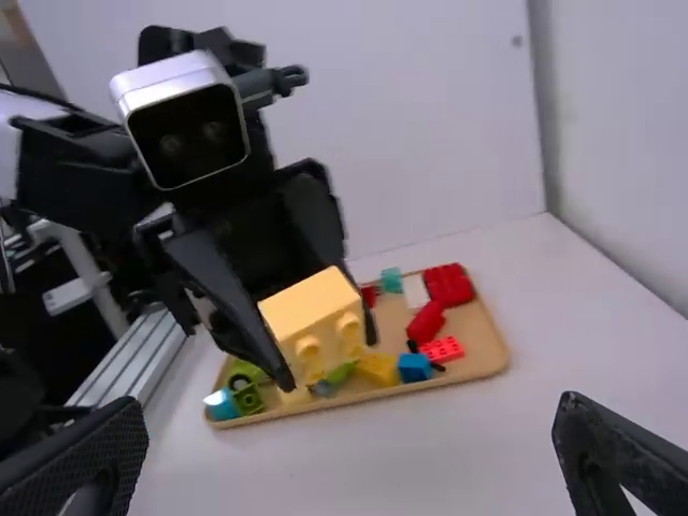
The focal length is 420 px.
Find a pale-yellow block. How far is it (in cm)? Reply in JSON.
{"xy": [314, 317], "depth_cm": 14.6}
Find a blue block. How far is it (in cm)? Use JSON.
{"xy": [414, 364], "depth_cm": 46.7}
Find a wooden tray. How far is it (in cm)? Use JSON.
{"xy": [471, 325], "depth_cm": 54.7}
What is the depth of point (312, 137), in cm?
73.6
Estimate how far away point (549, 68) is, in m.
0.700
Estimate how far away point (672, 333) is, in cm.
44.8
